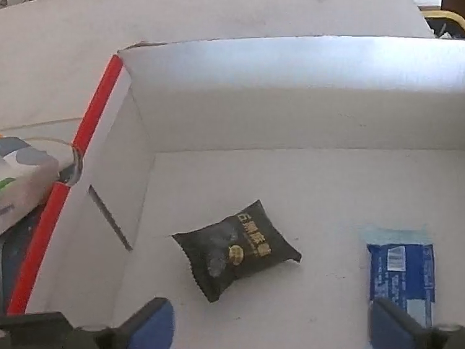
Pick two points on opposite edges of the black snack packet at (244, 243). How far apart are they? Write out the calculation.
Real size ≈ 6.2 cm
Edge pixels: (191, 268), (276, 229)
Size in the image = √((276 − 191)² + (268 − 229)²) = 94 px
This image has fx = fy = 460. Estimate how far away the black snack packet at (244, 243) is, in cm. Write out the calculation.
Depth = focal length × real size ÷ size in the image = 460 × 6.2 ÷ 94 = 30.3 cm
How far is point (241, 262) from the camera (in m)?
0.293
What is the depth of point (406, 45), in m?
0.289
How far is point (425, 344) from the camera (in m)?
0.095
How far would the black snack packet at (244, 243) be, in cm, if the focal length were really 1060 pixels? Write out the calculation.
Depth = focal length × real size ÷ size in the image = 1060 × 6.2 ÷ 94 = 69.9 cm
